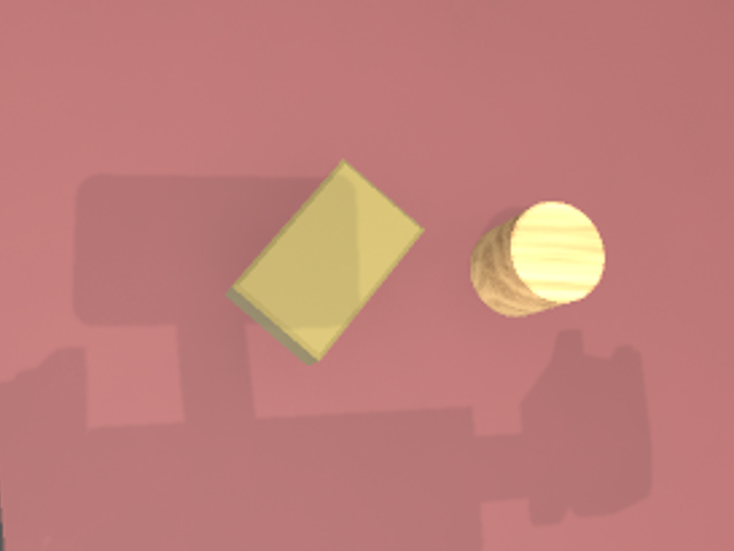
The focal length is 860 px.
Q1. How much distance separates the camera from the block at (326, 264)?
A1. approximately 19.3 cm

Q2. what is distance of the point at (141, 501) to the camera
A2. approximately 18.8 cm

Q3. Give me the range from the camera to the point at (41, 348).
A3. approximately 18.7 cm

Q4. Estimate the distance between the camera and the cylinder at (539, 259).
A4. approximately 19.6 cm

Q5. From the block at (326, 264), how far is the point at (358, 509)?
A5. approximately 5.7 cm

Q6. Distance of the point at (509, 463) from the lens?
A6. approximately 21.2 cm

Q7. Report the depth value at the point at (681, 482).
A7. approximately 22.4 cm

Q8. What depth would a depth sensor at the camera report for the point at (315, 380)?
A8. approximately 20.3 cm

